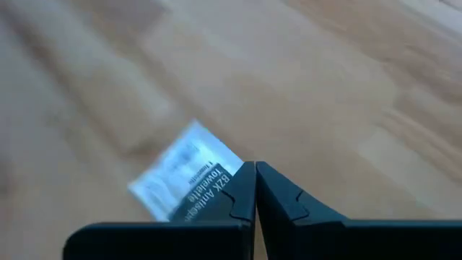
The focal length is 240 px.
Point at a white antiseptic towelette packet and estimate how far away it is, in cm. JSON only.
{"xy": [195, 168], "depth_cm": 12.8}
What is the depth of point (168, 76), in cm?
14.5
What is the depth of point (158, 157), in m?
0.134
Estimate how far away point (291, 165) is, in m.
0.119
